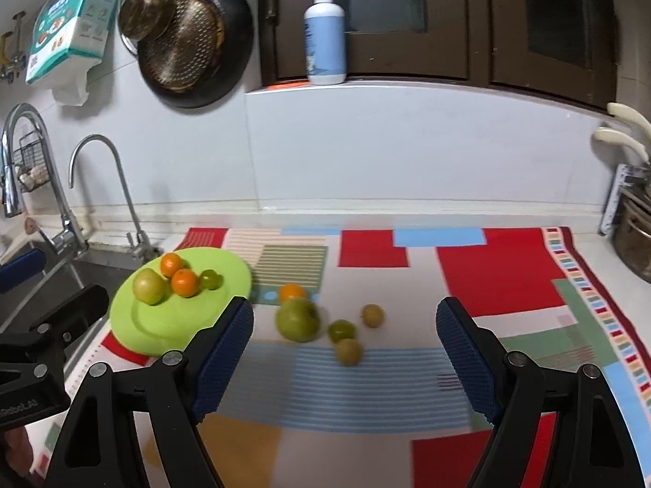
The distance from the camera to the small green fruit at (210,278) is 0.36 m.
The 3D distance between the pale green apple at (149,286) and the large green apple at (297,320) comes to 0.22 m.
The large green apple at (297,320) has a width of 0.05 m.
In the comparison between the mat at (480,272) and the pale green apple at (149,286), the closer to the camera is the pale green apple.
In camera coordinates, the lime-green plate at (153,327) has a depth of 0.29 m.
